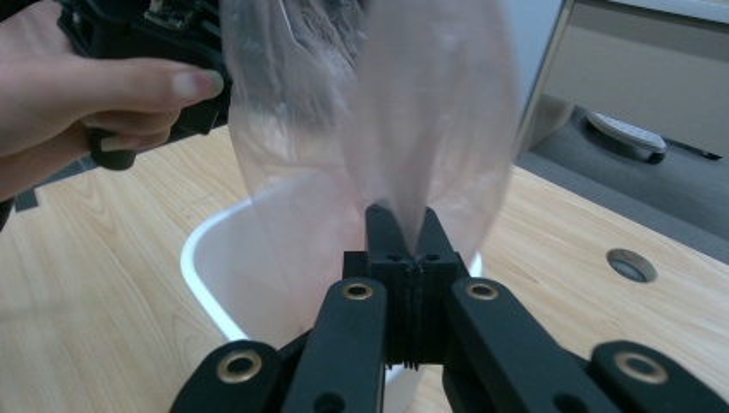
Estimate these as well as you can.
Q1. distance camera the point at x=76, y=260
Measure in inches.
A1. 14.5 inches.

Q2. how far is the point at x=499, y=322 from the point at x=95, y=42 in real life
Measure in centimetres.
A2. 18.8 centimetres.

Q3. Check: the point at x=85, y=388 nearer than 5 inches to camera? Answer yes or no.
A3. No.

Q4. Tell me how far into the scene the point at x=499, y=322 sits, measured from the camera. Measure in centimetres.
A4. 6.1 centimetres.

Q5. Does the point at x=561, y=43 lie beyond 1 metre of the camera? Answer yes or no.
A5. Yes.

